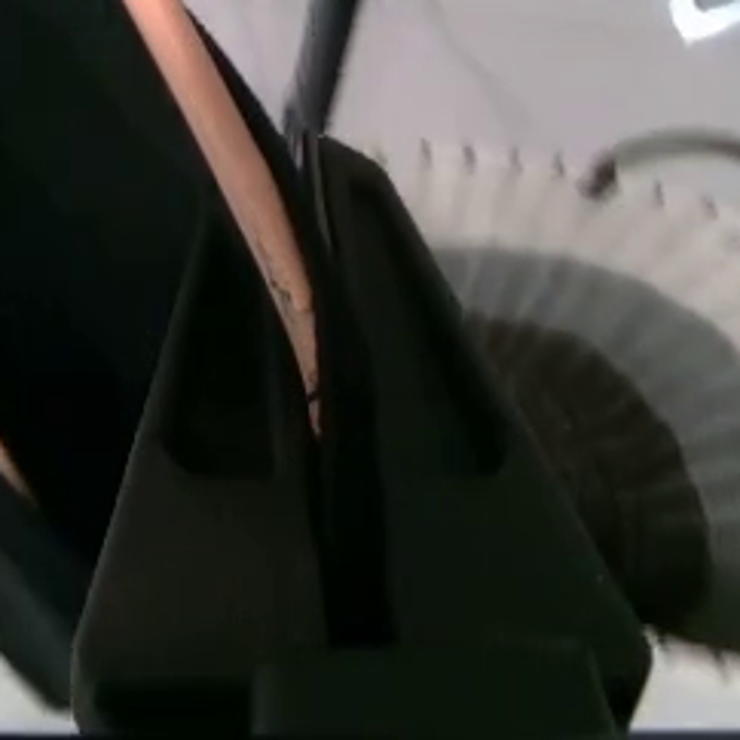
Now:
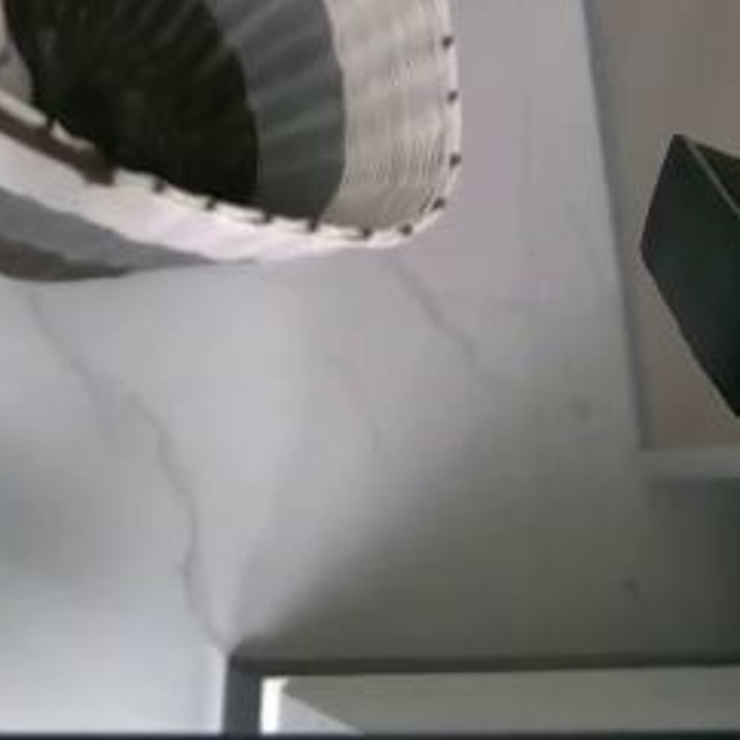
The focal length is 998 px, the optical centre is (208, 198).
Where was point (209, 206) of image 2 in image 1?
[723, 674]
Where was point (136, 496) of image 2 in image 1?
out of view
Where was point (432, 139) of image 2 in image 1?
out of view
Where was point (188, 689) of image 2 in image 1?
out of view
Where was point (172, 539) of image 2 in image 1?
out of view
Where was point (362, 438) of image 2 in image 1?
out of view
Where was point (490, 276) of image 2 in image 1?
out of view
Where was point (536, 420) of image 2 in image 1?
out of view
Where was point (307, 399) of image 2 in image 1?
out of view
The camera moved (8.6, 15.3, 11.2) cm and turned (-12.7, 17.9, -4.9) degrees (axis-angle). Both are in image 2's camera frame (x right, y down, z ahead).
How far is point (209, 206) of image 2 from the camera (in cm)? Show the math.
Same point in image 1: (723, 674)
Lens distortion: too large to triangulate
Depth ≈ 62.1 cm
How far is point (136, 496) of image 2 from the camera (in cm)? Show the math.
Same point in image 1: out of view, so can't triangulate
Depth ≈ 100.9 cm
